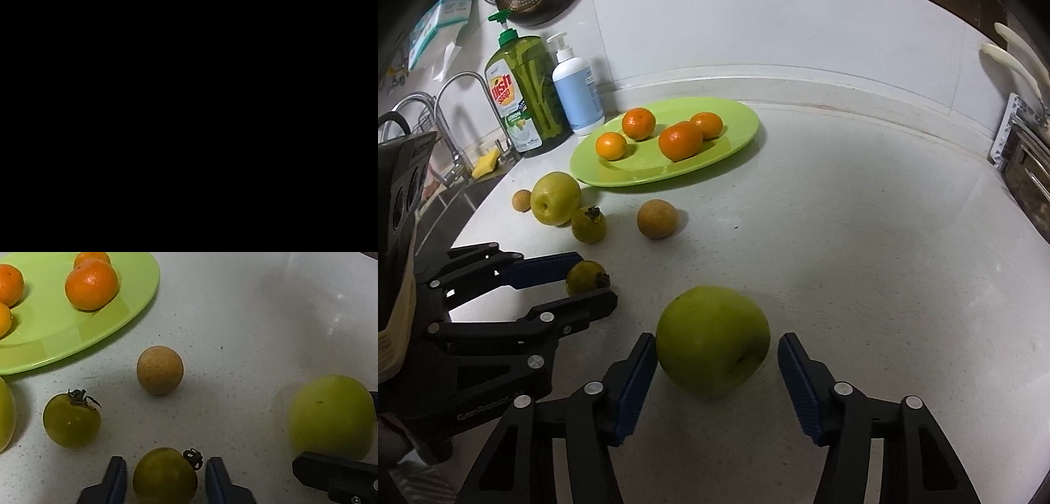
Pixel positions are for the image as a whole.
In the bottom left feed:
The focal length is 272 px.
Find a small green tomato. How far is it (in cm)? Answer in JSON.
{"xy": [165, 478], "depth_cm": 10.8}
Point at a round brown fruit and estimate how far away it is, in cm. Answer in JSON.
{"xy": [160, 370], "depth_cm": 14.7}
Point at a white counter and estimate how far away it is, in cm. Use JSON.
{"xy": [258, 316], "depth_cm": 21.7}
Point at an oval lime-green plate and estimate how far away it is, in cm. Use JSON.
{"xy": [125, 307], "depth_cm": 18.8}
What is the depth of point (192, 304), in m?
0.222
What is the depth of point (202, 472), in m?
0.134
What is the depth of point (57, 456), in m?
0.136
